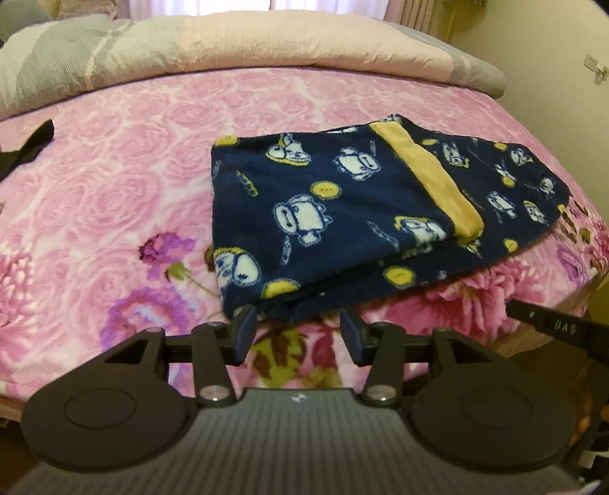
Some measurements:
How much further from the lens than the spot at pixel (225,109) is the spot at pixel (290,31) in millimeters?
The spot at pixel (290,31) sits 156 mm further back.

what is distance of the spot at pixel (225,223) to the camera
[millimeters]
263 mm from the camera.

If I'm looking through this camera, how far away is the spot at pixel (70,209) in millimeters?
Approximately 299 mm.

Tell me which of the spot at pixel (92,348) and the spot at pixel (499,278) is more distant from the lens.
The spot at pixel (499,278) is farther.

